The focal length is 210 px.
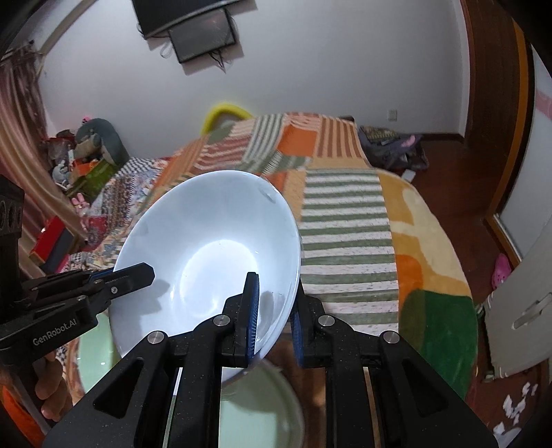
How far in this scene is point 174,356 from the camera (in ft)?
0.203

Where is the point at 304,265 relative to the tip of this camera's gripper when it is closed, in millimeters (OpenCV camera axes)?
(41, 7, 126)

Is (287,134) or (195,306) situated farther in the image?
(287,134)

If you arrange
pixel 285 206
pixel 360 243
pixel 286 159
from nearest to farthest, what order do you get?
pixel 285 206, pixel 360 243, pixel 286 159

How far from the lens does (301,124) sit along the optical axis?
61.2cm

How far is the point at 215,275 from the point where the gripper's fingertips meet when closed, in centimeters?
4.6

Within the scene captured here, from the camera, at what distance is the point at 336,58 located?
1.020m

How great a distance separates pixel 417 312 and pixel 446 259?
0.107m

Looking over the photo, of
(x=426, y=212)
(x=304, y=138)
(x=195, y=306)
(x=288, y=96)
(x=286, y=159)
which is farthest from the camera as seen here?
(x=288, y=96)

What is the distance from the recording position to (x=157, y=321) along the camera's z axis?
0.441 ft

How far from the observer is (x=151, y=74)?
102.0 centimetres

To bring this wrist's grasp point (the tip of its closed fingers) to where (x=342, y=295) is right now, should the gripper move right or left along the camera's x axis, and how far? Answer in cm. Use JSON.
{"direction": "right", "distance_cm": 7.7}

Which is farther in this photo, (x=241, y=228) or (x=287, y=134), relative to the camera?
(x=287, y=134)

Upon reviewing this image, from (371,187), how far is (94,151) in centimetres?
188.0

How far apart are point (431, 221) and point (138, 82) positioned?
176.8 cm

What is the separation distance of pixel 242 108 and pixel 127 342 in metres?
1.506

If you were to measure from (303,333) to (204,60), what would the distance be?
154.0 cm

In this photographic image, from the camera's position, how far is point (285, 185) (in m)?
0.357

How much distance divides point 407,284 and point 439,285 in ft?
0.178

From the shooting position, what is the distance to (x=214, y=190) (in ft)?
0.481

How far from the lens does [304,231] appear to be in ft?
0.957

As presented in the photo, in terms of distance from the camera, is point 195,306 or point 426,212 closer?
point 195,306

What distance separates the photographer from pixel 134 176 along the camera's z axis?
0.842 meters

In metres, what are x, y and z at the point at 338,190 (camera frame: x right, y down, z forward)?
(0.109, -0.062, 0.324)

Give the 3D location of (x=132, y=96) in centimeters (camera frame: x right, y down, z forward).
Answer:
(-101.8, -98.8, 110.9)

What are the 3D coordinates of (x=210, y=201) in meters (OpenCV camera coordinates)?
(-0.043, -0.021, 0.151)

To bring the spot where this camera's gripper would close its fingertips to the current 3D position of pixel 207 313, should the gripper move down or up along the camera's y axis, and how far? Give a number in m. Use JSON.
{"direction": "down", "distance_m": 0.023}
